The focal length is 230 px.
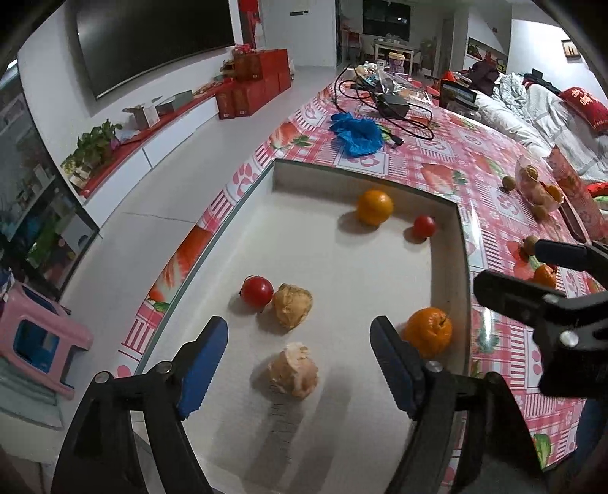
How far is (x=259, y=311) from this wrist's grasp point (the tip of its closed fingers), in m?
0.056

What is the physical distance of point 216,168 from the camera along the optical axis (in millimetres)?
1283

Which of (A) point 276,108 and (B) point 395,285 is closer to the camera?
(B) point 395,285

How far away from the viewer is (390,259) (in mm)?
201

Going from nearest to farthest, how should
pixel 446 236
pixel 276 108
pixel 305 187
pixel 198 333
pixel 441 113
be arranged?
pixel 198 333 → pixel 446 236 → pixel 305 187 → pixel 441 113 → pixel 276 108

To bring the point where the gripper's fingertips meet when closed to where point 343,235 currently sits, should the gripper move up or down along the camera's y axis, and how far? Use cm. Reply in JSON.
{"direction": "up", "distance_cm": 5.7}

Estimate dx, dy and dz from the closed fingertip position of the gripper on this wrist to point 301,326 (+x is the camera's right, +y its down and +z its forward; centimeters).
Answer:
(0.3, 1.5, 3.9)

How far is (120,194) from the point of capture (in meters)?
1.093

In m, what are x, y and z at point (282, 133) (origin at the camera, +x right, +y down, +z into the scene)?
(-0.023, -0.186, 0.310)

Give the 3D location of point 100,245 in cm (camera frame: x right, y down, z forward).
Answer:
(-114.2, -8.1, 99.1)

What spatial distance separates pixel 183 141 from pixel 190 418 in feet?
6.443

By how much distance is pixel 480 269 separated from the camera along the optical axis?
190 millimetres

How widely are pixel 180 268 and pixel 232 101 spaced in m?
2.153

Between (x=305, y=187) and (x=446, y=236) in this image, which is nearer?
(x=446, y=236)

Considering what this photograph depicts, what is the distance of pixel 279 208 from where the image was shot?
0.244 m

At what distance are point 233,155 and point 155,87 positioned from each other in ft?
3.337

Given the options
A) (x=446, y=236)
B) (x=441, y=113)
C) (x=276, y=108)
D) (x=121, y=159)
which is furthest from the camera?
(x=276, y=108)

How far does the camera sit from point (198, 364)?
77 millimetres

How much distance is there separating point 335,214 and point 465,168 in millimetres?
275

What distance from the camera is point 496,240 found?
0.692 ft

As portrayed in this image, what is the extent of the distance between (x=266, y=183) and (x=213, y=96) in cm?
207.2

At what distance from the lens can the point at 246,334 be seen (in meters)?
0.167

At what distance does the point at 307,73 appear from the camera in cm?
290.9

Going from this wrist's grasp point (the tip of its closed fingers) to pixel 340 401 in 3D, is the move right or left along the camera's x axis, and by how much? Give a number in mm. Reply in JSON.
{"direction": "right", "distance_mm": 29}

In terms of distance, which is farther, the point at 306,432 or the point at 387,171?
the point at 387,171

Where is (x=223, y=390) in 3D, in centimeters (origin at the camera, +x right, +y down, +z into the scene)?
(-5.3, 9.3, 14.2)

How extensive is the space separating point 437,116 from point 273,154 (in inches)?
19.27
